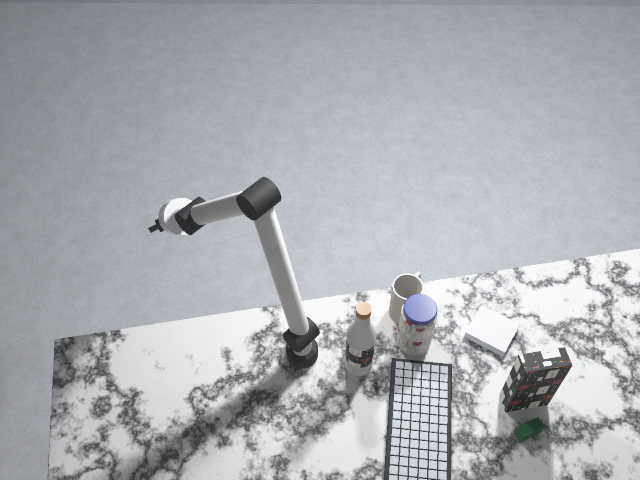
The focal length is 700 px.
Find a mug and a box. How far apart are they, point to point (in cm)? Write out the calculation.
Mug: pixel (405, 290), depth ≈ 159.1 cm
Box: pixel (492, 330), depth ≈ 155.6 cm
Gap in the image plane ≈ 20.7 cm
Depth gap = 159.1 - 155.6 = 3.5 cm
Total distance = sqrt(gap in the image plane^2 + depth gap^2) = sqrt(20.7^2 + 3.5^2) = 21.0 cm
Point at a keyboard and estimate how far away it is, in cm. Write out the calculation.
Pixel: (419, 421)
Edge pixels: (388, 418), (451, 420)
Span in the image = sqrt((451 - 388)^2 + (420 - 418)^2) = 63 px
True span ≈ 12.9 cm
Distance from the camera = focal length * true span / span in the image = 700 * 12.9 / 63 = 143.3 cm
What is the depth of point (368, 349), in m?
1.423
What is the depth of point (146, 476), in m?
1.384
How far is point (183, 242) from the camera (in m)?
2.695
